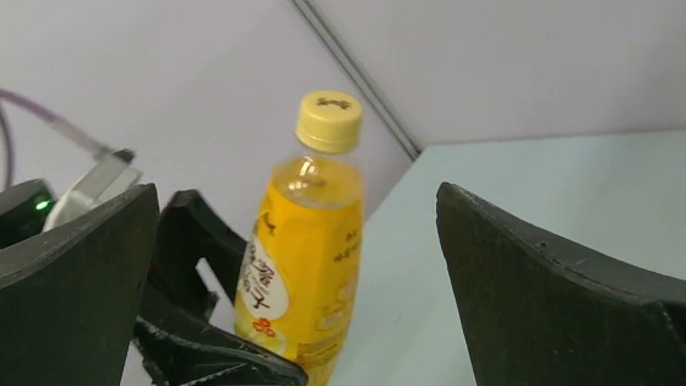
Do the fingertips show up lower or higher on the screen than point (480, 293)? In the image, the fingertips appear higher than point (480, 293).
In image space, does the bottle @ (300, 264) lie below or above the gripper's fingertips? In the camera image, the bottle @ (300, 264) is below the gripper's fingertips.
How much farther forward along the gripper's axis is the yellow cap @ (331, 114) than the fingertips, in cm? Around 7.1 centimetres forward.
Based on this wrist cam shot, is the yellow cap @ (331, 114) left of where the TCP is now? no
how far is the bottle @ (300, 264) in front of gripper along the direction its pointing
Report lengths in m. Approx. 0.028 metres.
